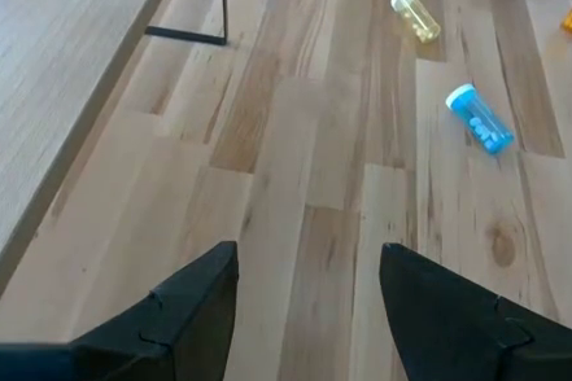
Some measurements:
[request] If the photo were a map with north at the top, would the yellow bottle at pixel (x=407, y=5) be north of the blue bottle at pixel (x=467, y=106)?
[reply] yes
[request] Which half, top or bottom, does the yellow bottle at pixel (x=407, y=5) occupy after the frame is given a three-quarter turn anticlockwise?
[reply] bottom
[request] Suppose the picture is rotated 270 degrees clockwise. Is the blue bottle at pixel (x=467, y=106) then in the top or bottom half?
[reply] top
[request] Should someone push the yellow bottle at pixel (x=407, y=5) rightward, as the camera sees it, to bring it within the gripper's reach?
[reply] no
